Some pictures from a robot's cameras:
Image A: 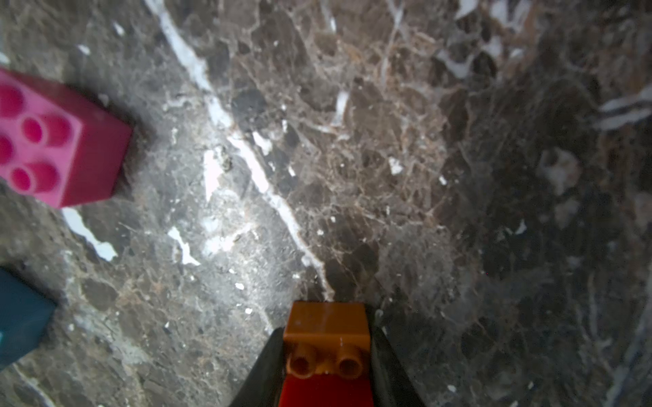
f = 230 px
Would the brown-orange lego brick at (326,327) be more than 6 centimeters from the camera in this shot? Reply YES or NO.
YES.
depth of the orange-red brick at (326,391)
About 8.0 centimeters.
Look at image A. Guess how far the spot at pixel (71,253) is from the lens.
About 10.5 centimeters.
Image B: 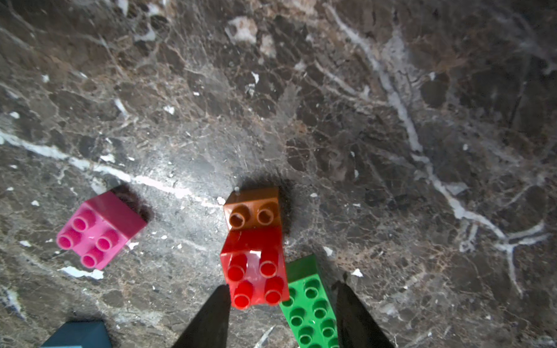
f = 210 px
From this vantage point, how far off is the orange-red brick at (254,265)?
About 10.6 centimeters.
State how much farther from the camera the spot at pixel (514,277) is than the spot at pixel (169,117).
About 2.5 centimeters.
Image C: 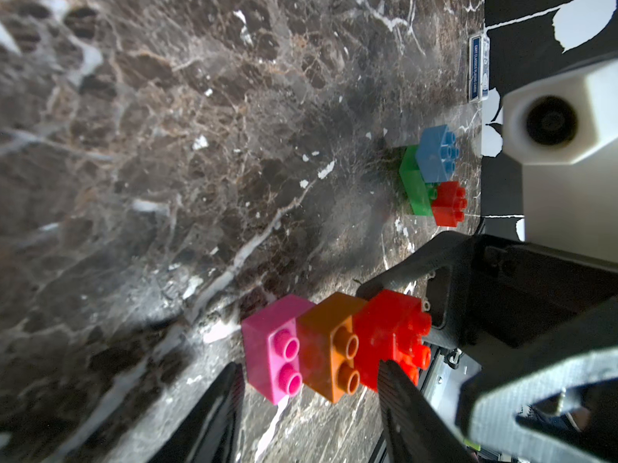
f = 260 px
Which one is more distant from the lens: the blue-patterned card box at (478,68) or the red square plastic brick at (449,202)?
The blue-patterned card box.
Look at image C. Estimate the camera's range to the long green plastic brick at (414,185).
About 24.5 centimeters.
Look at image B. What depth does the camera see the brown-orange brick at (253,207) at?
About 11.8 centimeters.
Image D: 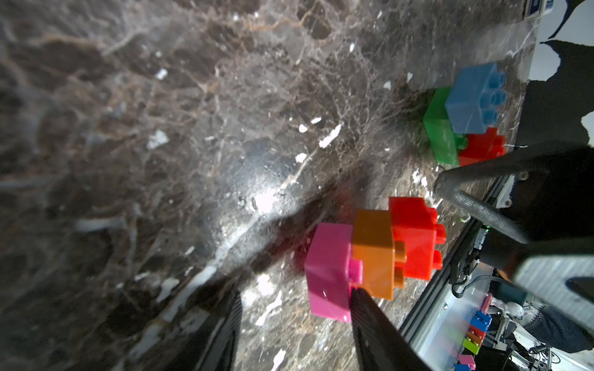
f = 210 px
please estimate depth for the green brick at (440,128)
About 17.1 centimeters.
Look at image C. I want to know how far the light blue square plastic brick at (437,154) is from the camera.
About 20.8 centimeters.
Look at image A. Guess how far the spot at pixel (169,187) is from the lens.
About 9.5 centimeters.
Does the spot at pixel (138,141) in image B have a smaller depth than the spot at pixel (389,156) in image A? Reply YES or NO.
NO.
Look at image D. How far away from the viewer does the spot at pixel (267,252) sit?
About 10.3 centimeters.
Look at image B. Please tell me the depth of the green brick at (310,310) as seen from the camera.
About 13.6 centimeters.
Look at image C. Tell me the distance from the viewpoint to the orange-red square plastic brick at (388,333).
About 10.1 centimeters.
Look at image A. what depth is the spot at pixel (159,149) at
About 9.1 centimeters.
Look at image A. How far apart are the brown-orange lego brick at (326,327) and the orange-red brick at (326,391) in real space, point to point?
About 1.9 centimeters.
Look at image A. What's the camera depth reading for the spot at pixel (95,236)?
About 10.2 centimeters.
